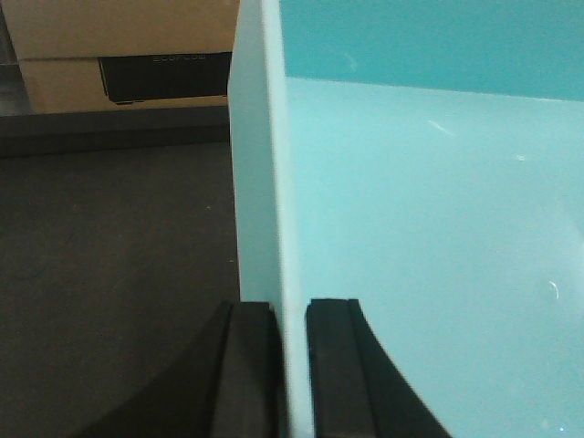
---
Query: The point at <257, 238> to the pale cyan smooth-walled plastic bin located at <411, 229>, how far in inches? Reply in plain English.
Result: 3.9 inches
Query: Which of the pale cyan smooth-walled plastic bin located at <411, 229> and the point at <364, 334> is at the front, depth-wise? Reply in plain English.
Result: It looks like the point at <364, 334> is nearer.
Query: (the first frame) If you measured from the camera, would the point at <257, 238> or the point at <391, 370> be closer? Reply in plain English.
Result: The point at <391, 370> is closer.
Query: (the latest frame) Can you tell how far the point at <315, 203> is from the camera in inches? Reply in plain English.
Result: Roughly 8.5 inches from the viewpoint.
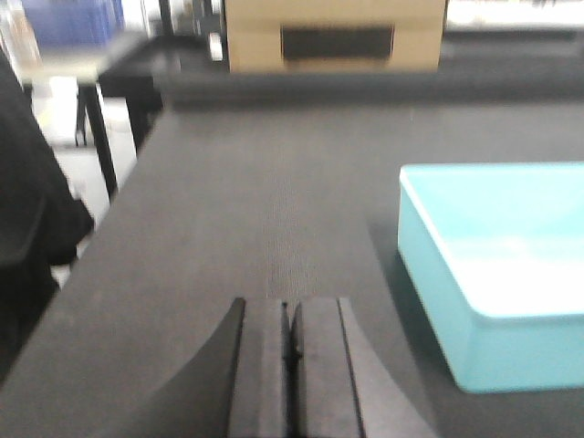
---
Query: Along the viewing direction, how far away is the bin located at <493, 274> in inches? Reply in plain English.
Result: I'd estimate 20.4 inches.
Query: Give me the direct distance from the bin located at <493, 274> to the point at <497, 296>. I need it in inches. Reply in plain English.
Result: 1.3 inches
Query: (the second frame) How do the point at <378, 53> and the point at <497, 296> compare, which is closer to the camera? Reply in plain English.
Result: Should be the point at <497, 296>.
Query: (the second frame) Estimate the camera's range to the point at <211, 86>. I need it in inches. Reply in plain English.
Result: The depth is 39.9 inches.
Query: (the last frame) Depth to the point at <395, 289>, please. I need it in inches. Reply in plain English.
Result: 19.8 inches or so.
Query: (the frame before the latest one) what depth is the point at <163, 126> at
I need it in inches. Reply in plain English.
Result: That's 30.9 inches.
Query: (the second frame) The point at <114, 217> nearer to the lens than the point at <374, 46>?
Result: yes
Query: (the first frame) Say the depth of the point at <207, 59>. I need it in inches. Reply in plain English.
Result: It's 30.3 inches away.
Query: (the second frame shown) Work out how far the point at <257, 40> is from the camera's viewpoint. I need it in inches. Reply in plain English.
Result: 38.9 inches from the camera.
